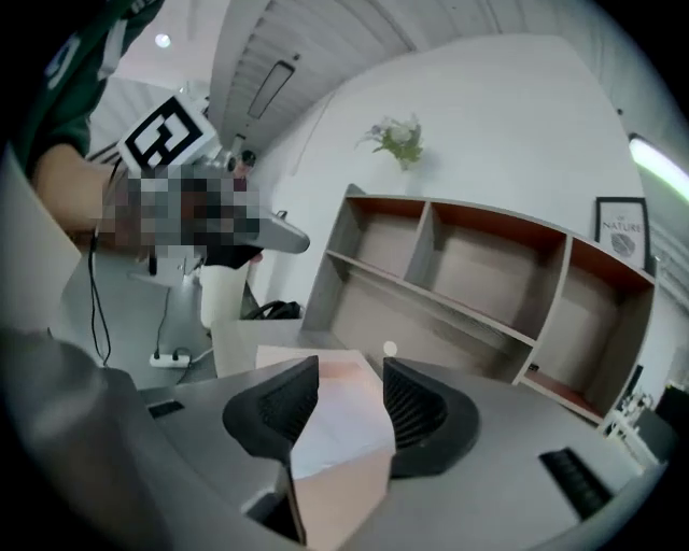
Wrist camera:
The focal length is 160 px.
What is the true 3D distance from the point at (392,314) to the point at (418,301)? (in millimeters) About 100 mm.
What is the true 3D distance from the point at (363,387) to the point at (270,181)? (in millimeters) About 2368 mm.
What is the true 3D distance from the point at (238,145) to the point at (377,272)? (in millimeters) About 4208 mm.
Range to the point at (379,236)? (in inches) About 23.6 in.
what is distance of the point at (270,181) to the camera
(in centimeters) About 182.8 cm.
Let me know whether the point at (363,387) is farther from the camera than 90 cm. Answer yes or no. No.
